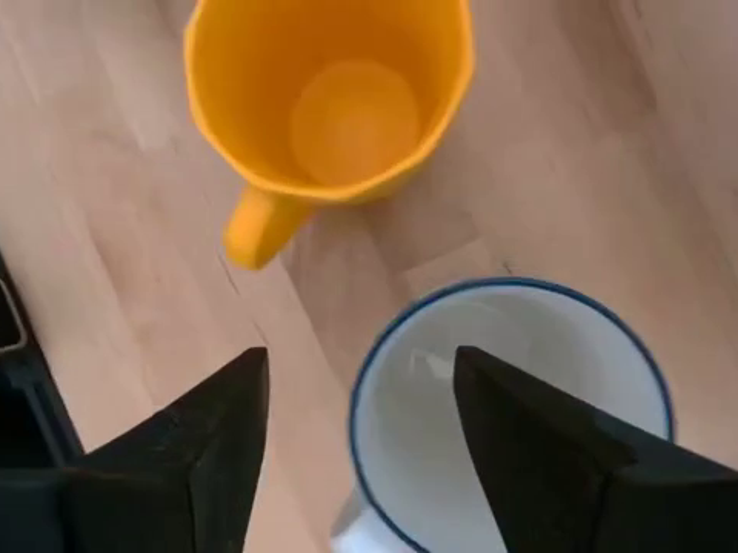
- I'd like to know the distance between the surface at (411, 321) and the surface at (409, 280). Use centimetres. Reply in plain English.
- The surface at (411, 321) and the surface at (409, 280) sit about 10.9 centimetres from each other.
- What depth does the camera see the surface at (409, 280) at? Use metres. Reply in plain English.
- The surface at (409, 280) lies at roughly 0.245 metres from the camera.
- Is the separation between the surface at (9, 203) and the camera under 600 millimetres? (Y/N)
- Y
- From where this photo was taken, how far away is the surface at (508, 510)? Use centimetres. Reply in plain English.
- The distance between the lens and the surface at (508, 510) is 8.5 centimetres.
